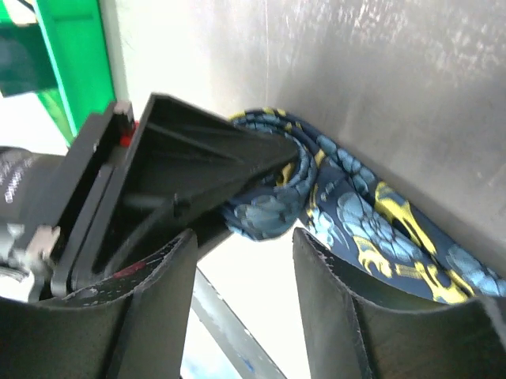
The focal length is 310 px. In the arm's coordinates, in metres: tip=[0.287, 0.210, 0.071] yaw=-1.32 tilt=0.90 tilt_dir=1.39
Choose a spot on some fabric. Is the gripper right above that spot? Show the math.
Fabric: pixel (349, 208)
Where the gripper would land: (268, 221)
Offset right in the picture ~ 0.024 m
Offset up in the picture ~ 0.004 m
Picture right, in the arm's axes = (cos(yaw), sin(yaw)) = (cos(-1.32), sin(-1.32)) = (0.248, -0.969)
Picture up, in the arm's axes = (-sin(yaw), cos(yaw)) = (0.969, 0.248)
Move = offset right * picture right + offset up * picture up = 0.024 * (0.248, -0.969) + 0.004 * (0.969, 0.248) = (0.010, -0.022) m
Goal = tip + move = (0.287, 0.210) + (0.010, -0.022) = (0.297, 0.188) m
Distance to move = sqrt(0.010**2 + (-0.022)**2) = 0.024 m
Lined up (within 0.02 m)? 0.024 >= 0.02, so no
